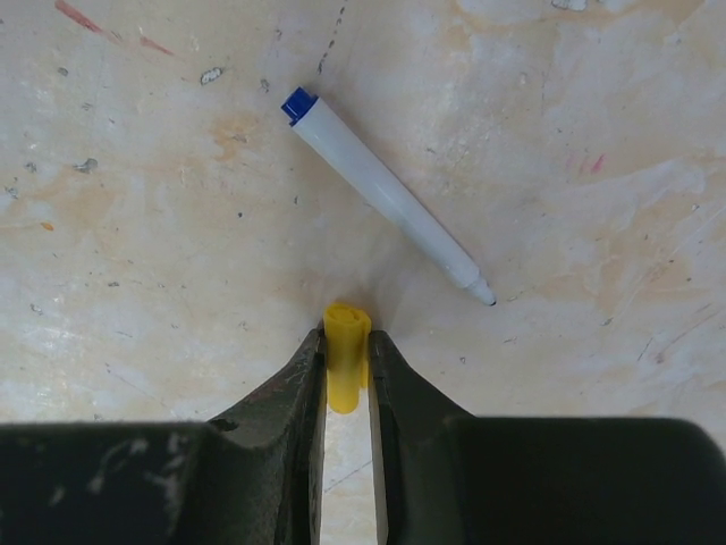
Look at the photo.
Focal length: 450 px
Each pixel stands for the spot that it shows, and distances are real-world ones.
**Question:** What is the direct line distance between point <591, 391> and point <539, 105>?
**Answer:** approximately 0.112 m

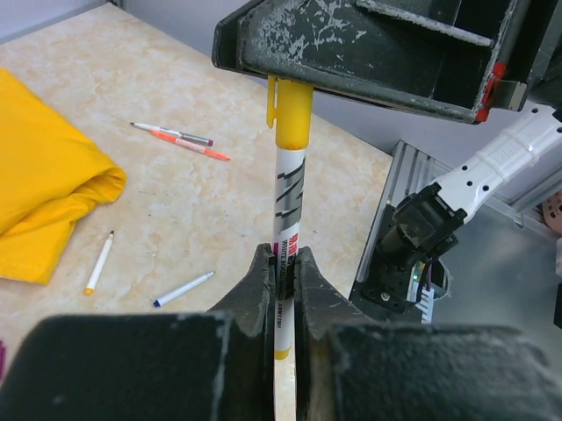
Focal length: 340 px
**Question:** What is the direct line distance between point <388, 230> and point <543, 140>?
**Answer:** approximately 0.255 m

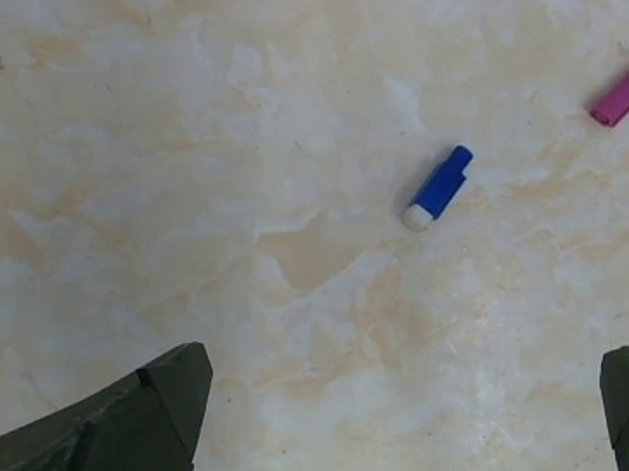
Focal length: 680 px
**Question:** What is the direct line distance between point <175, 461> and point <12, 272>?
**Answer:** approximately 0.162 m

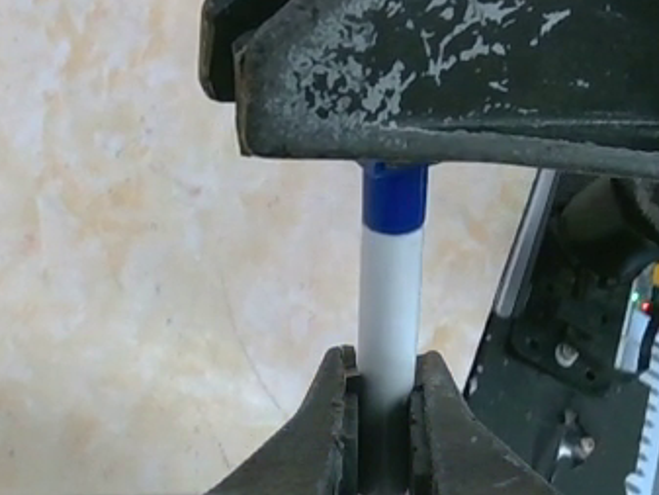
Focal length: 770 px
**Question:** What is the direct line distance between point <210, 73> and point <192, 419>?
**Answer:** approximately 0.292 m

